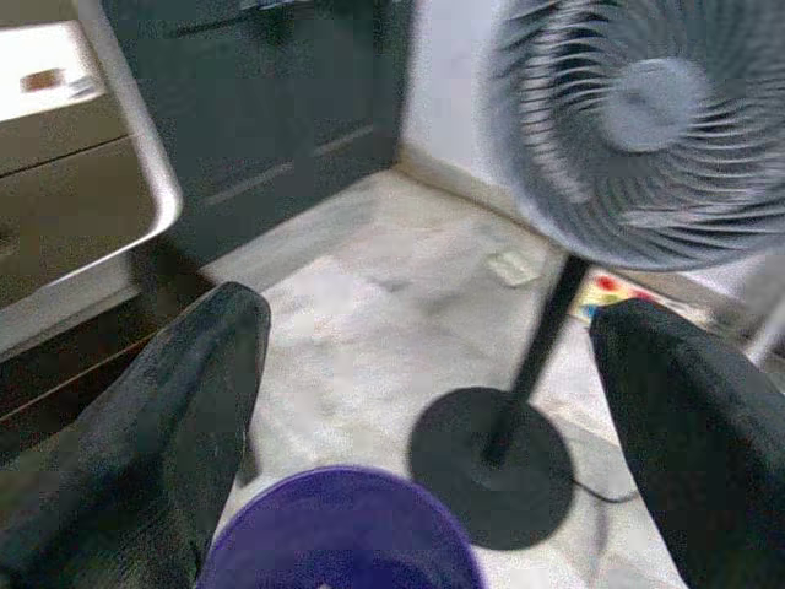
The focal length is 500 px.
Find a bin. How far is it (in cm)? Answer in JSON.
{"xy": [345, 535], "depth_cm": 59.9}
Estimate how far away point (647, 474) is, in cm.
8.3
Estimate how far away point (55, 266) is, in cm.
39.0
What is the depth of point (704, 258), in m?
0.37
